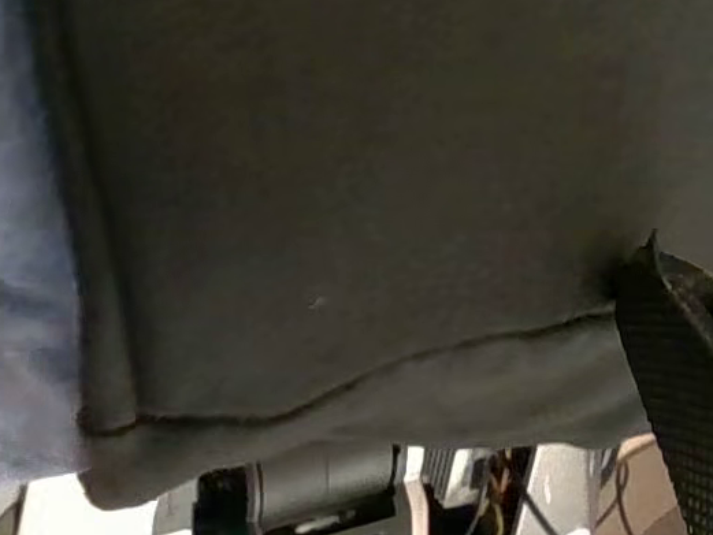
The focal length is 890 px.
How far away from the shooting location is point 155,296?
4.03 inches

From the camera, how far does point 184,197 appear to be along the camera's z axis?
99 mm

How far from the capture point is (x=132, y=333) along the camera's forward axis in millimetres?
103

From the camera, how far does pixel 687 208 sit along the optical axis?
0.454 ft

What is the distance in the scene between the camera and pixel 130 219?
9.7 centimetres

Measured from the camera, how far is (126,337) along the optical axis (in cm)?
10.3

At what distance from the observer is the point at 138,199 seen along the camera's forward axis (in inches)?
3.79

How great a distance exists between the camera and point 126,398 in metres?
0.11
